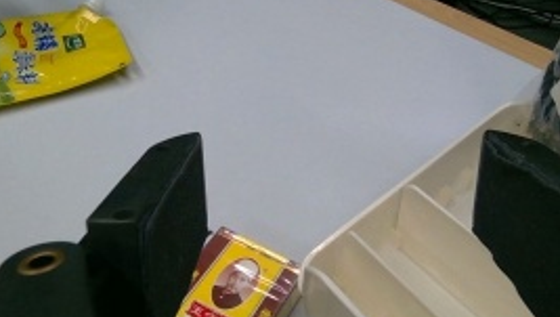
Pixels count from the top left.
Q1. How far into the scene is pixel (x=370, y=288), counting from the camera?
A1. Its depth is about 23.2 centimeters.

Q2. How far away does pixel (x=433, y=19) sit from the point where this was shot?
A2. 51.4 centimeters.

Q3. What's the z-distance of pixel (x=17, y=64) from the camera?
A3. Somewhere near 42.4 centimeters.

